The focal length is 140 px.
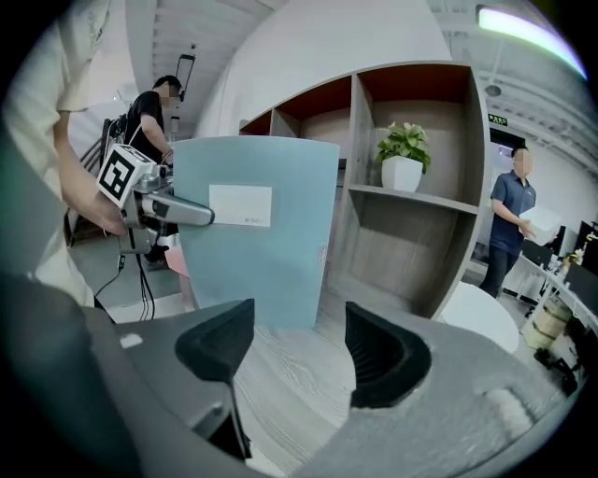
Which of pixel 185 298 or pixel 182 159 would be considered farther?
pixel 185 298

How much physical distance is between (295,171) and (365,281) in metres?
0.40

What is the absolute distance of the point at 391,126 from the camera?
0.20 metres

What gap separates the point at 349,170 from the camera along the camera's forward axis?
0.27m

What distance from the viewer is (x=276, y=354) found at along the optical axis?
0.640 ft

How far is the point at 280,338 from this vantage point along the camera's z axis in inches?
8.91

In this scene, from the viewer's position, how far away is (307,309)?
239mm

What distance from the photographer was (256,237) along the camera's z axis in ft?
0.62

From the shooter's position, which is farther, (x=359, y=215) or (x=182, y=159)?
(x=359, y=215)

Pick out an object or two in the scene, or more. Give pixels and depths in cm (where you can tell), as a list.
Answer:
- person (513, 219)
- blue file box (257, 244): 19.2 cm

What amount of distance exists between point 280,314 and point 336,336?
0.391ft

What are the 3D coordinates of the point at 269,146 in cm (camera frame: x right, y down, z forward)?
(-3.4, -10.5, 14.9)

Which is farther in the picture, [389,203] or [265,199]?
[389,203]

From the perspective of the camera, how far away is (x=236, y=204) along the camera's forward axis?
0.17m

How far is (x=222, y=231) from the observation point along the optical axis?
0.18 meters

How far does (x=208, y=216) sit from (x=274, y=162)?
0.356 ft

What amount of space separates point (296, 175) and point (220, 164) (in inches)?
3.77

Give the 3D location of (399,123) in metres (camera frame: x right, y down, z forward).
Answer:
(0.264, -0.293, 0.264)
